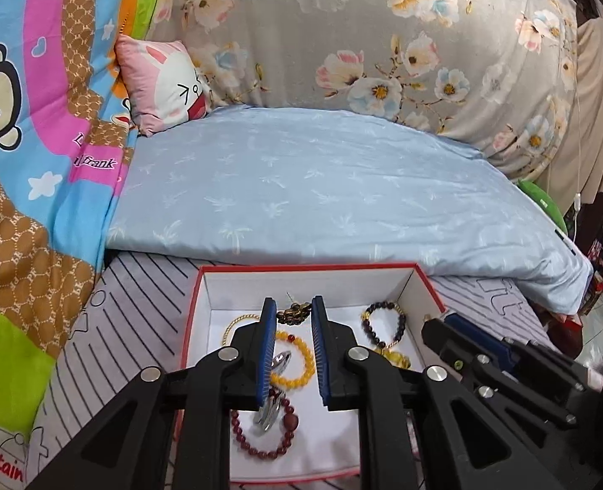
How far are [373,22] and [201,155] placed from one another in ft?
2.565

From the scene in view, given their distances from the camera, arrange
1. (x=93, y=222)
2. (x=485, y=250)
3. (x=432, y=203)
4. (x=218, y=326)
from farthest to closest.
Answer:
(x=432, y=203) > (x=485, y=250) > (x=93, y=222) > (x=218, y=326)

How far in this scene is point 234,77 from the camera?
810 mm

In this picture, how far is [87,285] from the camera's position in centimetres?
24.3

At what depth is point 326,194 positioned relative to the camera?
1.397ft

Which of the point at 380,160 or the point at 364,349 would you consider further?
the point at 380,160

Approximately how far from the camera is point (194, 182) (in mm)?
403

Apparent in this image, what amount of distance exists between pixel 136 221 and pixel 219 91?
795 mm

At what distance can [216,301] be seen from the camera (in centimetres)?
25.4

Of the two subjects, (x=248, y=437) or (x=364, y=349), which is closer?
(x=364, y=349)

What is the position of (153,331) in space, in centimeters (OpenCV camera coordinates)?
(-15.1, 9.1, 22.4)

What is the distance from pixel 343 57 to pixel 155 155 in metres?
0.740

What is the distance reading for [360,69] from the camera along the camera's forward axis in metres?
0.794

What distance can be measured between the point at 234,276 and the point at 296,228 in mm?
129

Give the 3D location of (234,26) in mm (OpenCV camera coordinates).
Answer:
(-232, -781, 653)

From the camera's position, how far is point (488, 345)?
111 millimetres

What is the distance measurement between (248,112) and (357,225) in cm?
68.1

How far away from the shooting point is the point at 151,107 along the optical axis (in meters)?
0.578

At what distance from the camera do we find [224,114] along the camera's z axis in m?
0.803

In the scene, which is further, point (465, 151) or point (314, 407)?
point (465, 151)

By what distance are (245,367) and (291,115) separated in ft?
3.041

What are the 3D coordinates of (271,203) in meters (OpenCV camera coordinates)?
(-0.045, -0.063, 0.381)

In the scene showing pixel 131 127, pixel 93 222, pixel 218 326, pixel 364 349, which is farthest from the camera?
pixel 131 127
